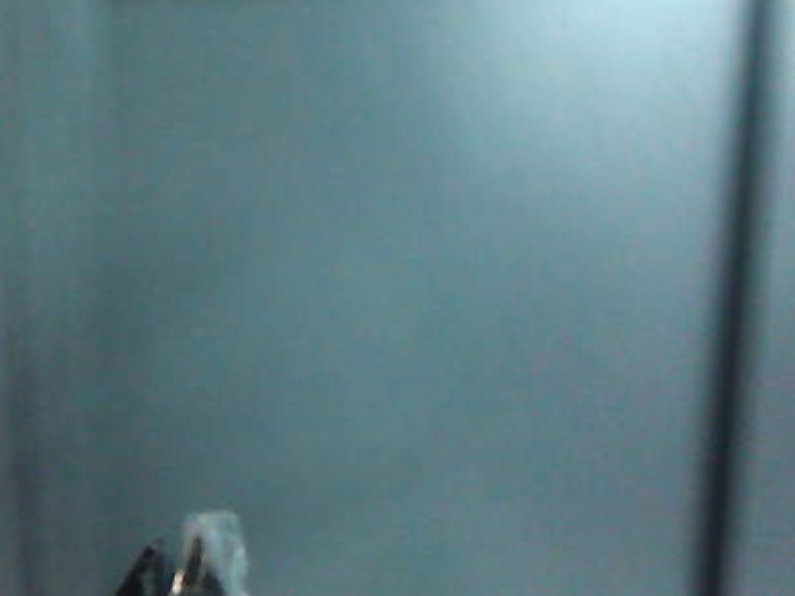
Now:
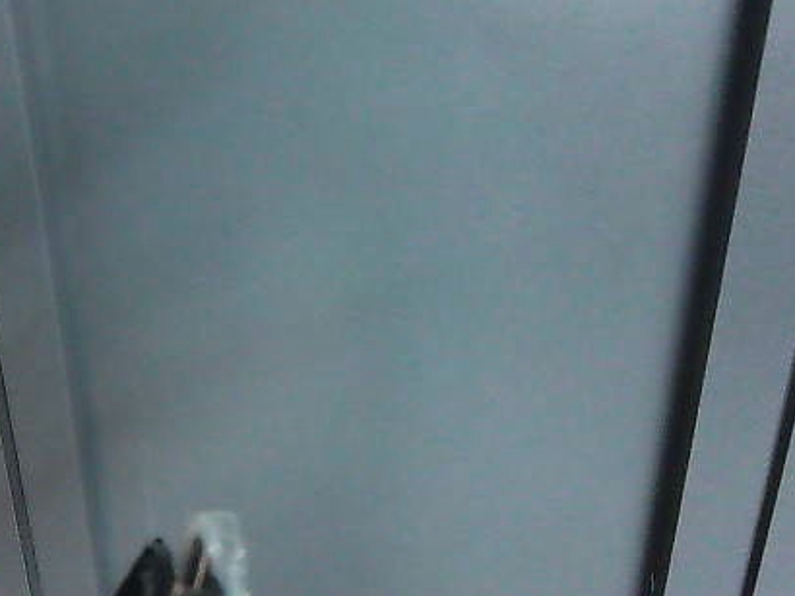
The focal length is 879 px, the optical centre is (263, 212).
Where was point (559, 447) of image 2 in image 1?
out of view
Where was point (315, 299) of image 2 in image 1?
out of view
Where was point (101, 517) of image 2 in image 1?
out of view
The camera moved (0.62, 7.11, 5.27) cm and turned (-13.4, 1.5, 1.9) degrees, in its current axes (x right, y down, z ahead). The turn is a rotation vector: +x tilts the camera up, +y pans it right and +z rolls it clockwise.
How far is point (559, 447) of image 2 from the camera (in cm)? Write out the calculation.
Match in image 1: out of view, so can't triangulate
Depth ≈ 31.3 cm
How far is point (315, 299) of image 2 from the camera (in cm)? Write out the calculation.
Match in image 1: out of view, so can't triangulate
Depth ≈ 29.6 cm
